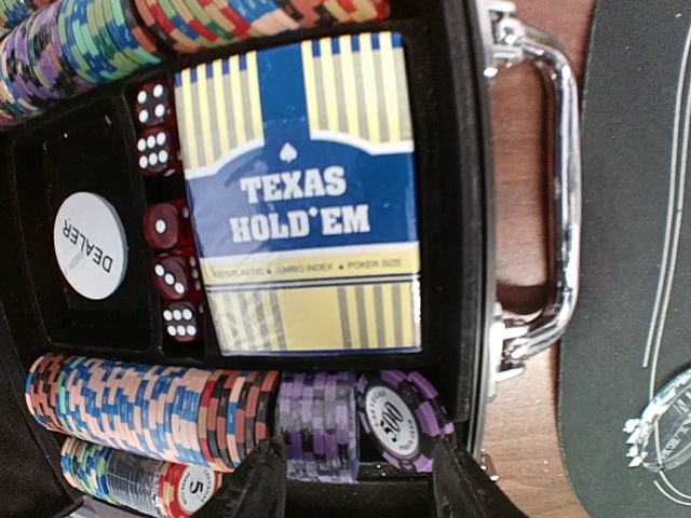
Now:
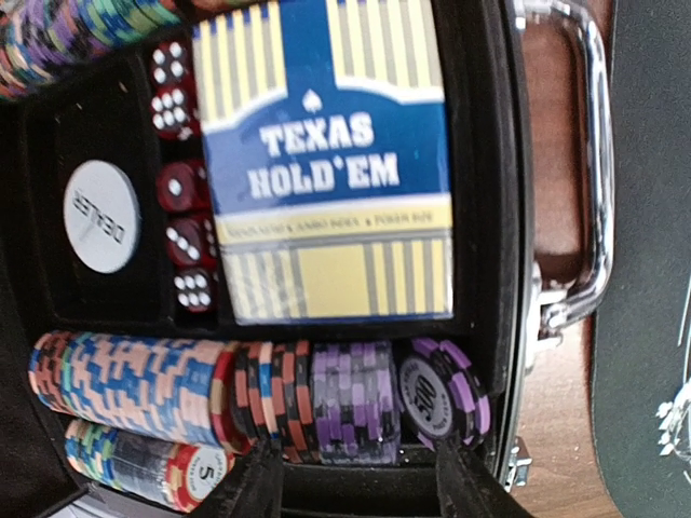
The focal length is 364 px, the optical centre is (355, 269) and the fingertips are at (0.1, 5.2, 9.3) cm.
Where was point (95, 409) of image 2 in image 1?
[91, 431]
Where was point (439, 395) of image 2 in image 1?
[406, 420]
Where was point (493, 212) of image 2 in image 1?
[456, 263]
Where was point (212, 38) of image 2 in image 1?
[192, 87]
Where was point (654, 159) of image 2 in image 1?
[623, 194]
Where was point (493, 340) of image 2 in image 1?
[456, 376]
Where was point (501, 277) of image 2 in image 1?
[462, 322]
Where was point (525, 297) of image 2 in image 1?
[486, 337]
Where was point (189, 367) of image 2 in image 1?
[179, 395]
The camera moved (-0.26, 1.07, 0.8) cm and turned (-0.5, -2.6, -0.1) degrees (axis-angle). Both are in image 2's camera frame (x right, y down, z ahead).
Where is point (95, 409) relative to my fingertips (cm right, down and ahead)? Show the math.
Match in image 1: (91, 431)
Lens distortion: too large to triangulate
Depth ~ 10.4 cm
Right of the camera ~ -9.6 cm
Down from the camera ~ 5.2 cm
Offset = (right, down, depth) - fingertips = (-9.6, 5.2, 10.4) - (0.1, 5.2, 9.3) = (-9.7, 0.0, 1.1) cm
Between the fingers? no
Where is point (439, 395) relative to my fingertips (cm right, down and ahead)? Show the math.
Match in image 1: (406, 420)
Lens distortion: too large to triangulate
Depth ~ 9.5 cm
Right of the camera ~ 2.3 cm
Down from the camera ~ 3.5 cm
Offset = (right, down, depth) - fingertips = (2.3, 3.5, 9.5) - (0.1, 5.2, 9.3) = (2.2, -1.7, 0.2) cm
Between the fingers? maybe
